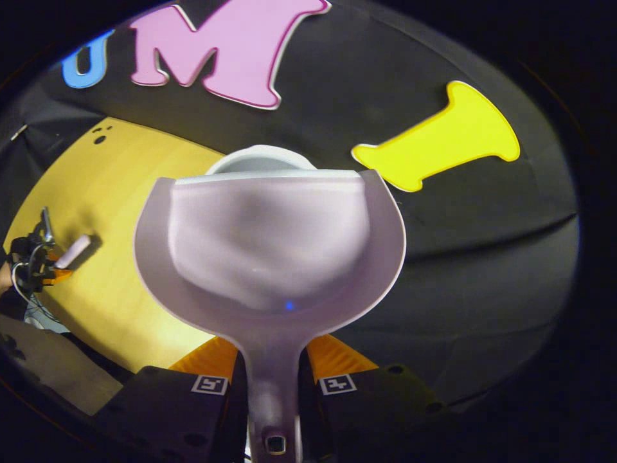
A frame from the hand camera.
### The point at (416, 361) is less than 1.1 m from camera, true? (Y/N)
Y

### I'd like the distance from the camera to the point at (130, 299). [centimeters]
30.4 cm

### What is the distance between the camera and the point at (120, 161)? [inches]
14.5 in

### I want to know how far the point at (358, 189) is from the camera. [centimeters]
19.6 cm

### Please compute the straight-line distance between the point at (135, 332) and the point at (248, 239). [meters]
0.429 m

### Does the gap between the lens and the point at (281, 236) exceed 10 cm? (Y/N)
Y

